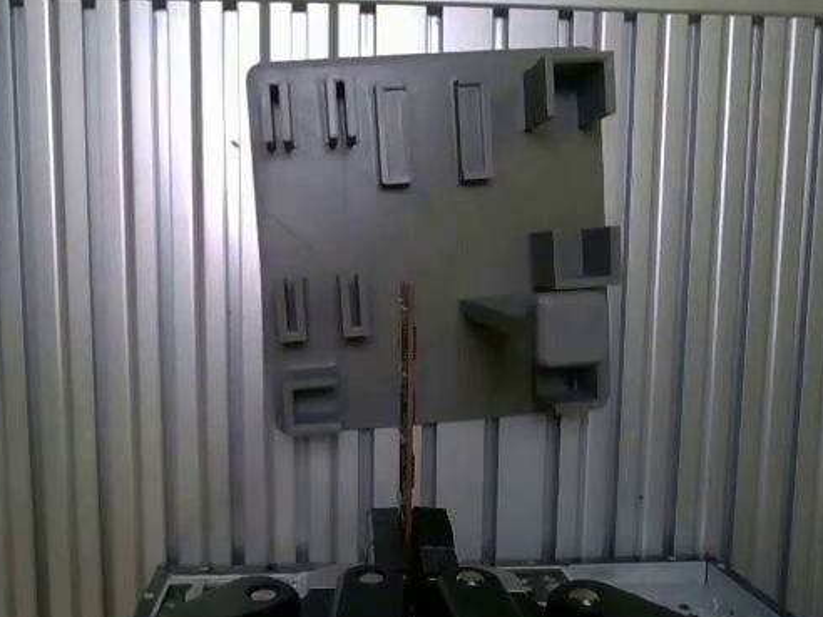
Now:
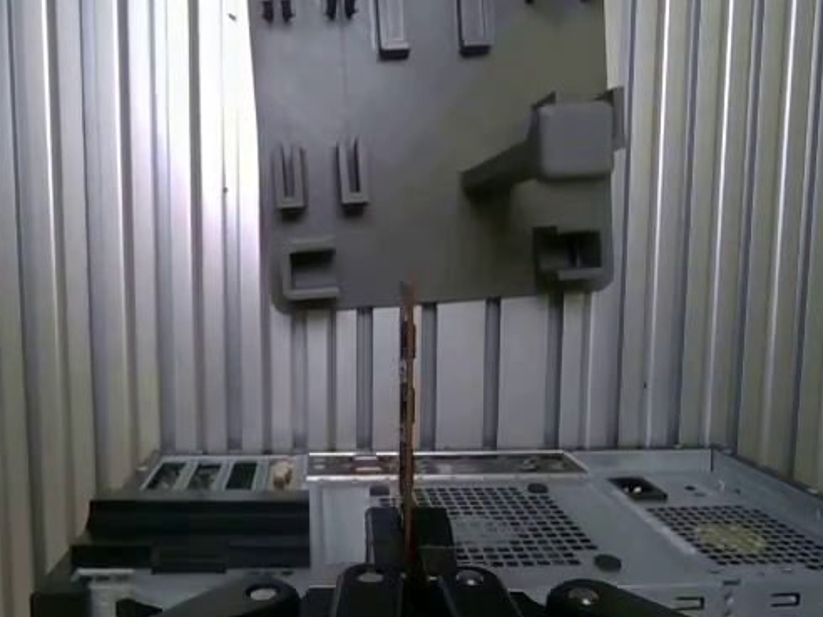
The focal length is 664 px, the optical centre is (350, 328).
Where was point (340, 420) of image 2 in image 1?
[341, 536]
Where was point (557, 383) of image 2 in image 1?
[554, 498]
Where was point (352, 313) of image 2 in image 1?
[353, 434]
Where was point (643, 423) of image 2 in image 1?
[638, 534]
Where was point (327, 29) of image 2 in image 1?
[328, 161]
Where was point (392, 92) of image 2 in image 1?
[393, 222]
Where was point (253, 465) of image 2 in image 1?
hidden
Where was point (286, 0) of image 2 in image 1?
[289, 137]
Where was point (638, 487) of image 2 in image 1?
hidden
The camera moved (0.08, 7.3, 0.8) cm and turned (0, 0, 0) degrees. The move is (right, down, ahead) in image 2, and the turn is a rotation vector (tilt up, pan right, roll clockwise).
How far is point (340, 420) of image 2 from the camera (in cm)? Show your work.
In image 1: (341, 536)
Lens distortion: small
Corrected for the turn = (341, 536) rotated by (0, 0, 0) degrees = (341, 536)
Parallax in y = 536 - 420 = 116 px
Pixels from centre = 536 - 328 = 208 px
Depth = (focal length * move down - pixels from centre * move ahead) / parallax = (664 * 7.3 - 208 * 0.8) / 116 = (4847.2 - 166.4) / 116 = 4680.8 / 116 = 40.4 cm
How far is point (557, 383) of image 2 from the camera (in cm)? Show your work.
In image 1: (554, 498)
Lens distortion: small
Corrected for the turn = (554, 498) rotated by (0, 0, 0) degrees = (554, 498)
Parallax in y = 498 - 383 = 115 px
Pixels from centre = 498 - 328 = 170 px
Depth = (focal length * move down - pixels from centre * move ahead) / parallax = (664 * 7.3 - 170 * 0.8) / 115 = (4847.2 - 136) / 115 = 4711.2 / 115 = 41.0 cm
